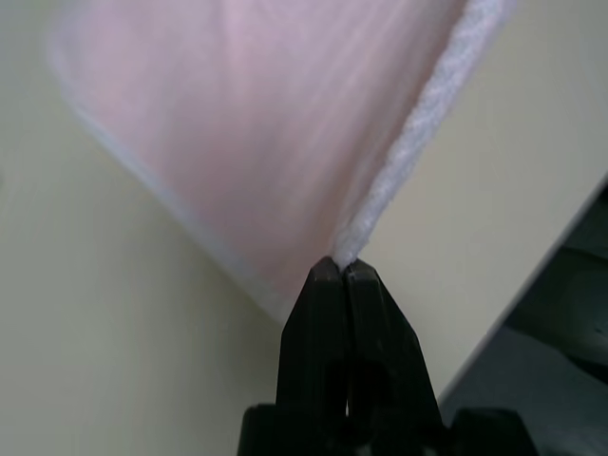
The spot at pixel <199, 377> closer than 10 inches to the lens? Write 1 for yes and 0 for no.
1
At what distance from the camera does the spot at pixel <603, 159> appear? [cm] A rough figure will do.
Around 19 centimeters.
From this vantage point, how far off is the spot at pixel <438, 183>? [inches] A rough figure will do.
Around 8 inches.
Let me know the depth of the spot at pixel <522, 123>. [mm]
Around 193 millimeters.
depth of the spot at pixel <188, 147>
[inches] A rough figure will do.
Around 7 inches.
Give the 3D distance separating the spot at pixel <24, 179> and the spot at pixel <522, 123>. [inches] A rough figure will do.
Around 10 inches.
